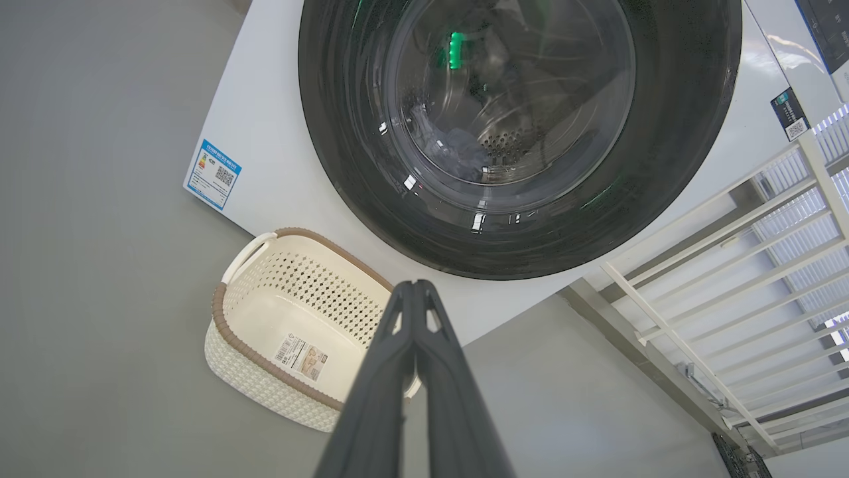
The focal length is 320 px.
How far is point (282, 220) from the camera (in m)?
0.54
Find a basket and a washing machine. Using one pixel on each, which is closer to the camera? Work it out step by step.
Basket: pixel (299, 299), depth ≈ 56.3 cm
Washing machine: pixel (481, 137), depth ≈ 44.9 cm
Depths: 44.9 < 56.3
Closer to the camera: washing machine
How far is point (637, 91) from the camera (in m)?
0.35
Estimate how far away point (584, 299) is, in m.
1.49
